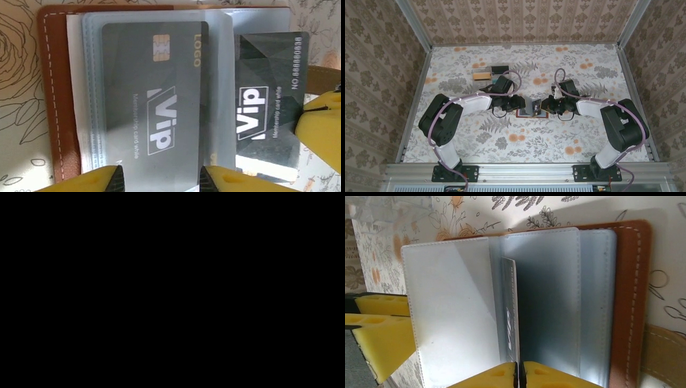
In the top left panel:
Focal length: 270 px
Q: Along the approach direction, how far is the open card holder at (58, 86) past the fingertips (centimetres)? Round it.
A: 2 centimeters
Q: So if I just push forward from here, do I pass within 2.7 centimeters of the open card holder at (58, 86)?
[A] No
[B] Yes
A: [A] No
